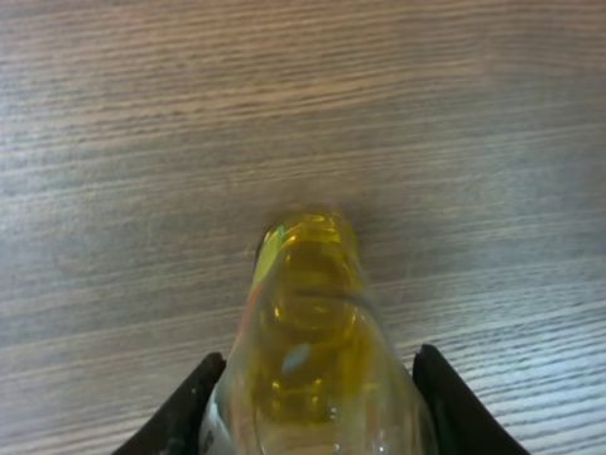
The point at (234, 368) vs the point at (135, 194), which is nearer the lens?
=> The point at (234, 368).
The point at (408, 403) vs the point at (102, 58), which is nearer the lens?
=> The point at (408, 403).
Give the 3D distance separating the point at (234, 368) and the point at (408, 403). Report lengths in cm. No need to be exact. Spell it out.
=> Three centimetres.
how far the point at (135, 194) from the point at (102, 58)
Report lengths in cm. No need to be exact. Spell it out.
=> Six centimetres.
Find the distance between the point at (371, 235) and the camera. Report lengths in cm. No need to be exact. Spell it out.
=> Twenty centimetres.
